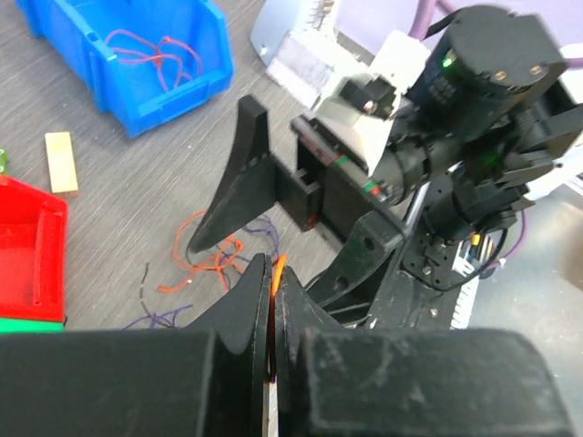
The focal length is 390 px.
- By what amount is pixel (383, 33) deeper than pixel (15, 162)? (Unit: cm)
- 30.3 cm
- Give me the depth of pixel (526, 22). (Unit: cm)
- 21.7 cm
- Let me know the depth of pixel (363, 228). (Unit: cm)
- 20.0 cm
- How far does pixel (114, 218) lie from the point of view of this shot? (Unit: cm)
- 42.6 cm
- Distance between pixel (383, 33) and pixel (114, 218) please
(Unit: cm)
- 57.3 cm
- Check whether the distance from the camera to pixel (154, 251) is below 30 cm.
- No
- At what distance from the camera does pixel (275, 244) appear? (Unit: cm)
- 47.9 cm
